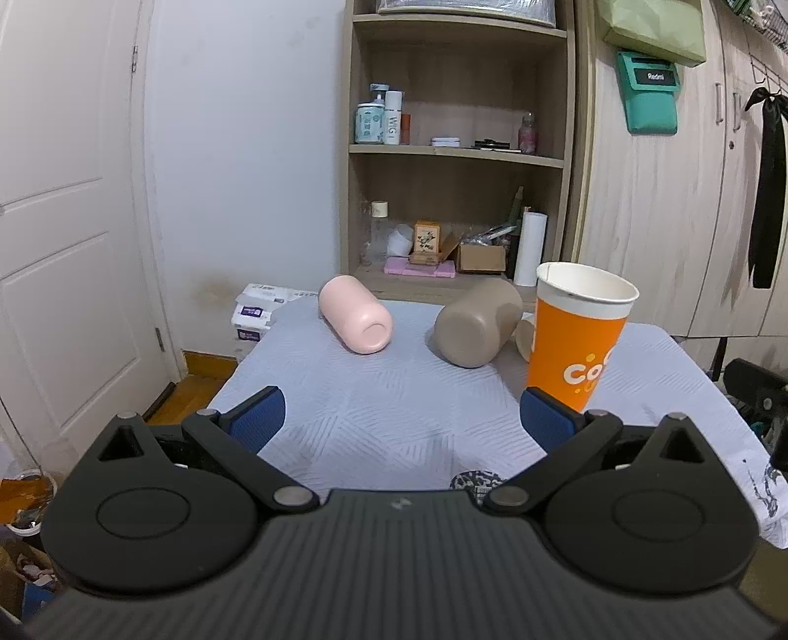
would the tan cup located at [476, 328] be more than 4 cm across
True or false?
True
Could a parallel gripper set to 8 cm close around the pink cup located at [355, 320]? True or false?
True
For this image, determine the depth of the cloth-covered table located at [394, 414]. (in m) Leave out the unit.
0.321
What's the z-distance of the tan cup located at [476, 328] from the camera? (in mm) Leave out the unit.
363
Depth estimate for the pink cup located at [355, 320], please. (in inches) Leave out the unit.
15.2
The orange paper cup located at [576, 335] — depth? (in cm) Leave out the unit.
25.7
